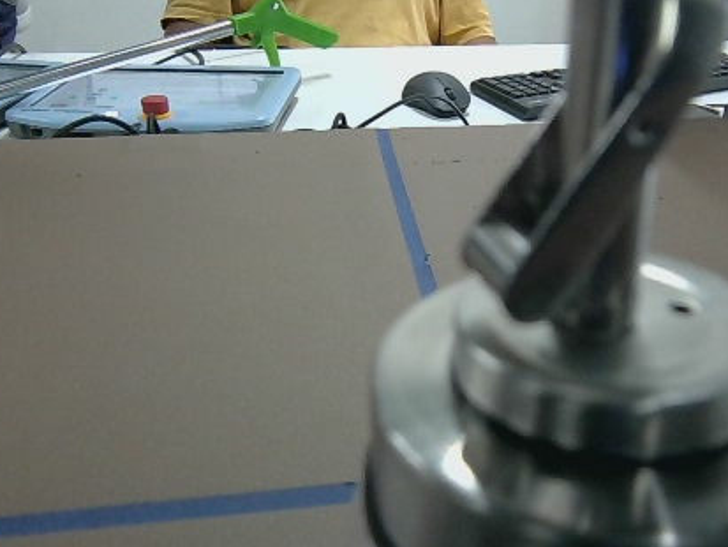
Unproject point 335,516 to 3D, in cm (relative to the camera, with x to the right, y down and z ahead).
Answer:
(-1.0, 8.6, 29.3)

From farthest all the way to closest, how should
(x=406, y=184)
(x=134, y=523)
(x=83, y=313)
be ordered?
(x=406, y=184)
(x=83, y=313)
(x=134, y=523)

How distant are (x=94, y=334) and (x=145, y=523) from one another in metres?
0.131

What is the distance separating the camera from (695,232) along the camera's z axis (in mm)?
487

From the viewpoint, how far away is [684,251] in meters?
0.466

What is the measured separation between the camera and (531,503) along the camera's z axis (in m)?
0.092

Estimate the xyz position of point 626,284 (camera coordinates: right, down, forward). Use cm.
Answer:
(3.2, 0.1, 9.6)

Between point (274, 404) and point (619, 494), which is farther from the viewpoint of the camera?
point (274, 404)

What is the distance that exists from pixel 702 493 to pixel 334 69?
44.28 inches

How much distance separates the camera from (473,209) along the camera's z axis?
0.523m

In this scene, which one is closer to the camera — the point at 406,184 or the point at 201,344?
the point at 201,344

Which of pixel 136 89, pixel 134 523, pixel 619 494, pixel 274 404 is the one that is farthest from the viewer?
pixel 136 89

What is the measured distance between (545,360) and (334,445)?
0.779 ft

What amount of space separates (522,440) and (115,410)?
0.922 feet

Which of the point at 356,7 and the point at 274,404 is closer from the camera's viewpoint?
the point at 274,404

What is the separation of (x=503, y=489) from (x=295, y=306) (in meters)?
0.330

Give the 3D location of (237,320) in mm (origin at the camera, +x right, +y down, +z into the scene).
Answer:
(-62, 23, 408)

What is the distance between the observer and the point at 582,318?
0.099 meters

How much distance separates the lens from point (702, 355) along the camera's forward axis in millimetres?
97

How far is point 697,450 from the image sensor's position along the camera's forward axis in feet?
0.306

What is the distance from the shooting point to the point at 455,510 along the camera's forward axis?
95 mm

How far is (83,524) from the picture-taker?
29.4 cm

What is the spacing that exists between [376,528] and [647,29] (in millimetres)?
69
